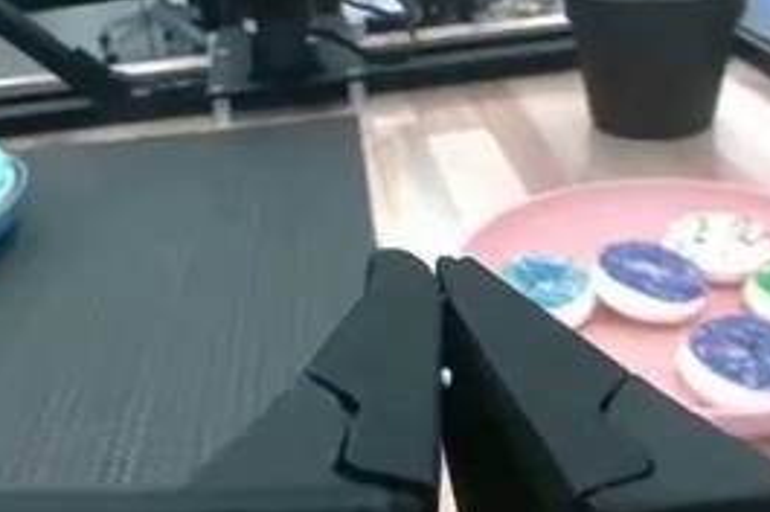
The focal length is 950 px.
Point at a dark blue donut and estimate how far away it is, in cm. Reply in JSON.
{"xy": [646, 266], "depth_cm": 42.2}
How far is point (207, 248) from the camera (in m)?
0.536
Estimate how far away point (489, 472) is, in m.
0.081
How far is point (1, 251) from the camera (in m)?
0.559
